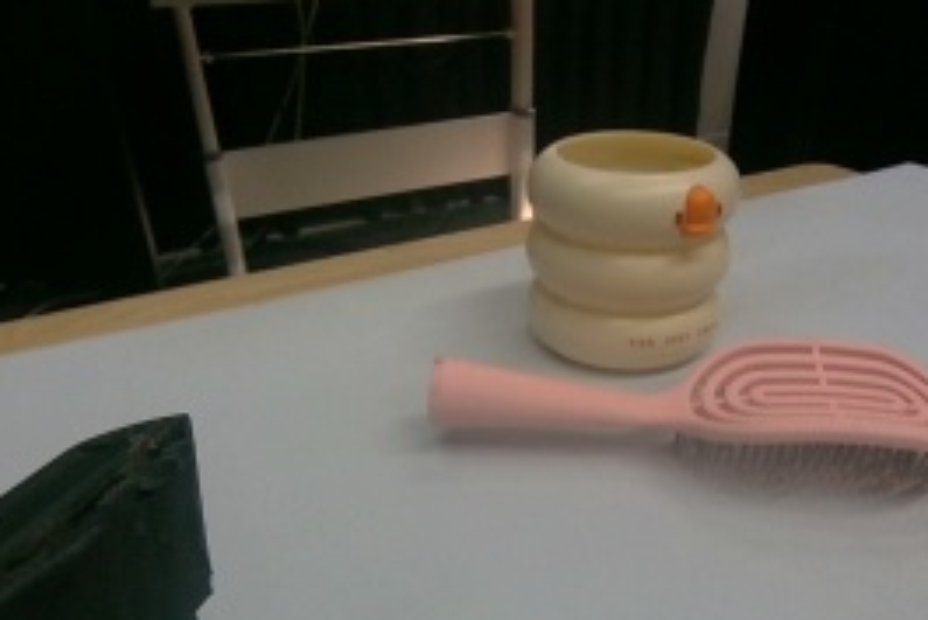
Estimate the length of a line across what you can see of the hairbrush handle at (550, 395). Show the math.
True size ≈ 9.7 cm
Edge pixels: (432, 391), (663, 400)
Apparent size = √((663 - 432)² + (400 - 391)²) = 231 px
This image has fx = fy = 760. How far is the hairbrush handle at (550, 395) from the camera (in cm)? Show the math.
Distance from the camera = focal length × true size / apparent size = 760 × 9.7 / 231 = 31.9 cm
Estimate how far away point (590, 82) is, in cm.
201.5
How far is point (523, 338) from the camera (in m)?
0.422
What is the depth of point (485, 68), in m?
1.986
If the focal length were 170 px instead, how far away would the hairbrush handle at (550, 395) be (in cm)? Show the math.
Distance from the camera = focal length × true size / apparent size = 170 × 9.7 / 231 = 7.1 cm
